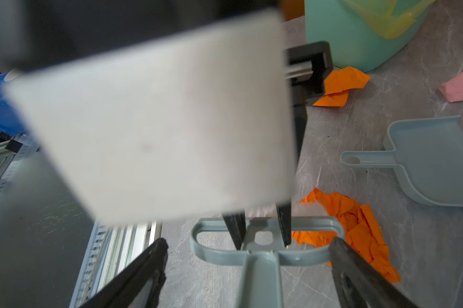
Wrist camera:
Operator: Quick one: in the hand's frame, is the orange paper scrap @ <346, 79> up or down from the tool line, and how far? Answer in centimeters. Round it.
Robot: up by 4 centimeters
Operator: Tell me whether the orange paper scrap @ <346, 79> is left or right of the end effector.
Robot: right
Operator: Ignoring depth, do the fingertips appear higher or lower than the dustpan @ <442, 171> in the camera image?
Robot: lower
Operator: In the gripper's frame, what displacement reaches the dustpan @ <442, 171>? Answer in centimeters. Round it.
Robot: right by 27 centimeters, down by 6 centimeters and forward by 14 centimeters
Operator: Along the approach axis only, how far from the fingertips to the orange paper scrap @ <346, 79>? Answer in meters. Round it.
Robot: 0.29 meters
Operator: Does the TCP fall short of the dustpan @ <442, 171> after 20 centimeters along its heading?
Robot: no
